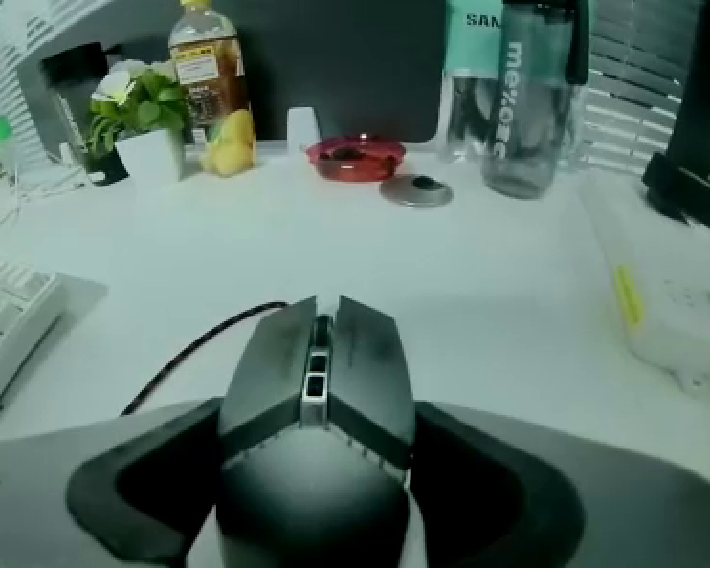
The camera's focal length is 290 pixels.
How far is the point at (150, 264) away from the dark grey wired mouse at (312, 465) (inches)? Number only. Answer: 7.3
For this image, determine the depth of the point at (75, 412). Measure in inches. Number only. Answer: 4.0
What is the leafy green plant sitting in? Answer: A white pot
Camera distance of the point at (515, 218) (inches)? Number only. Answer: 8.5
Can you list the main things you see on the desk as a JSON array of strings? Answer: ["computer mouse", "keyboard", "potted plant", "bottle of brown drink", "yellow fruit-like object", "red dish", "clear grey bottle"]
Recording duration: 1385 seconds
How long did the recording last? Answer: 1385 seconds
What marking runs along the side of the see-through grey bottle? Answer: It has pale lettering running vertically down its side.
